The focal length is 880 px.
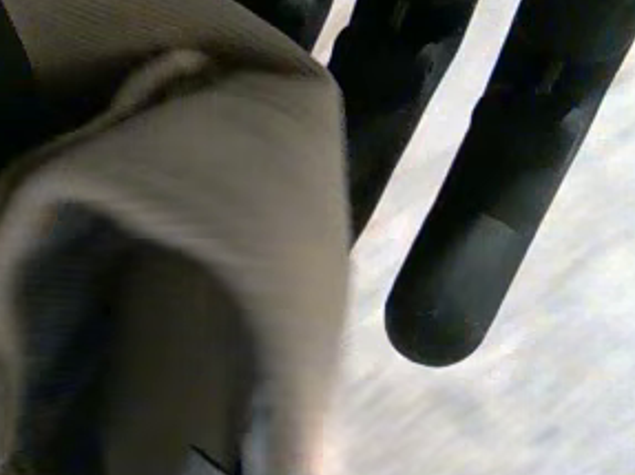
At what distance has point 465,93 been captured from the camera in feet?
2.65

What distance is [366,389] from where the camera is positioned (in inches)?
29.25

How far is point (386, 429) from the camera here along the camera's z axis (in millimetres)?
736

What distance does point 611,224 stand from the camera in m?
0.79

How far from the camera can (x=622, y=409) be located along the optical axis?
2.456 feet

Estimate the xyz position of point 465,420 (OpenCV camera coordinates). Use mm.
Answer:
(122, 153, 740)

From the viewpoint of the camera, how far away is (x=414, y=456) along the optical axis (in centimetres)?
73.1

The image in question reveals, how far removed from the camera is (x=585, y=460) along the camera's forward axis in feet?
2.42

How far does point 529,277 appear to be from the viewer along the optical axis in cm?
77.3

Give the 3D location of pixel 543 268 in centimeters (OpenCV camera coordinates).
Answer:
(18.7, 2.8, 77.5)

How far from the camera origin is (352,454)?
2.392 feet

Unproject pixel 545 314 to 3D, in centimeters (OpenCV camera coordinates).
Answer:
(18.8, 6.7, 76.6)
